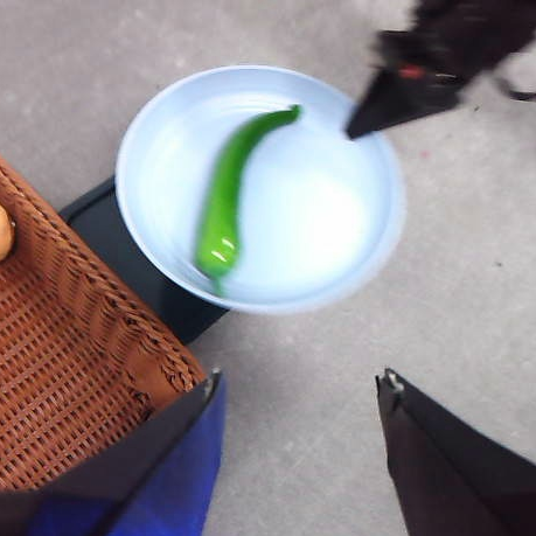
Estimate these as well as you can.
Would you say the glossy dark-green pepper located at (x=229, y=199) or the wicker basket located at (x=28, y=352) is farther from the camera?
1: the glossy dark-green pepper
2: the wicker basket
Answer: 2
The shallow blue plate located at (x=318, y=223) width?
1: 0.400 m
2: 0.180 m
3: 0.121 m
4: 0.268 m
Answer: 2
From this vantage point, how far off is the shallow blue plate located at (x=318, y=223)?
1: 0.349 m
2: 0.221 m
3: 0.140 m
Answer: 1
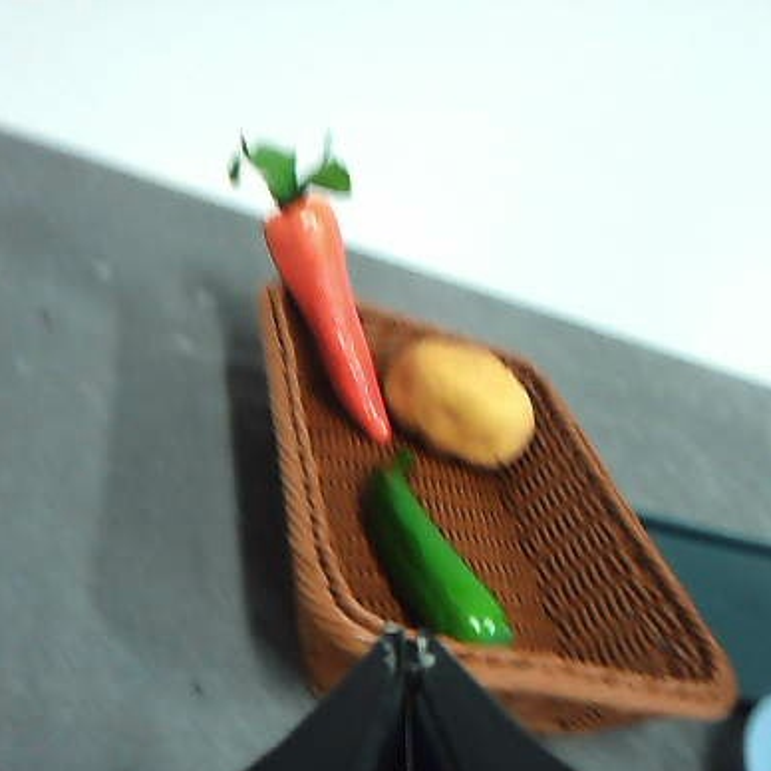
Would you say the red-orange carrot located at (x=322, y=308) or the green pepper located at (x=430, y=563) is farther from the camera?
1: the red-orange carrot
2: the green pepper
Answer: 1
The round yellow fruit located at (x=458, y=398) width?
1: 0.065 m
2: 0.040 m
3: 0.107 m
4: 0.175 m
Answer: 1
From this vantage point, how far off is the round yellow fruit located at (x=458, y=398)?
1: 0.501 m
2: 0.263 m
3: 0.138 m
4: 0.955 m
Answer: 1
